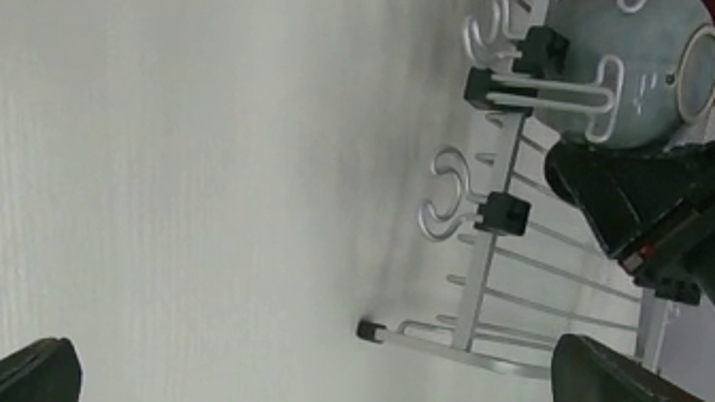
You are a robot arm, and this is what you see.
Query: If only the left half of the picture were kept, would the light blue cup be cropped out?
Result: yes
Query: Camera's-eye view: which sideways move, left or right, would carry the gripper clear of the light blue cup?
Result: left
